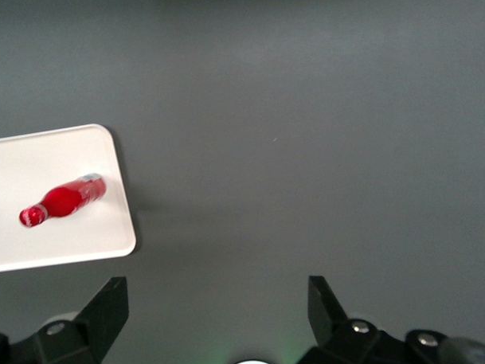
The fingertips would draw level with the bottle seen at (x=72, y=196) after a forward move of 33.7 cm.
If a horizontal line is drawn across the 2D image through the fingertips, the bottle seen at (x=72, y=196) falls above it.
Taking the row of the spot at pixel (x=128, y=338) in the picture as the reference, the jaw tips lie above it.
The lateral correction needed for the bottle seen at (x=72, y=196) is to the left.
